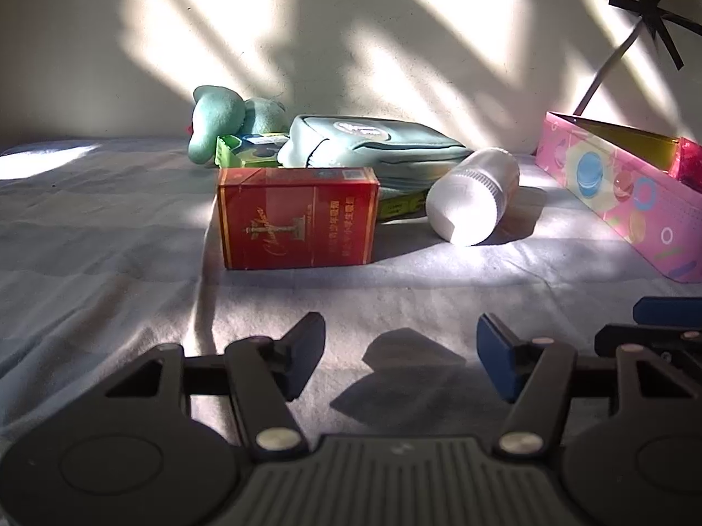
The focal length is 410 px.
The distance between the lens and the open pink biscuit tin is 259 mm.
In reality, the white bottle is 48 mm wide.
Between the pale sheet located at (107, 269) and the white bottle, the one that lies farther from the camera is the white bottle.
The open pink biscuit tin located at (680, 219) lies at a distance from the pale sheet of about 394 mm.
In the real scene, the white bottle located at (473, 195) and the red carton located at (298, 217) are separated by 115 mm, point to point.
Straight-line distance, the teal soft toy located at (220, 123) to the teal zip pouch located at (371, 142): 172 mm.
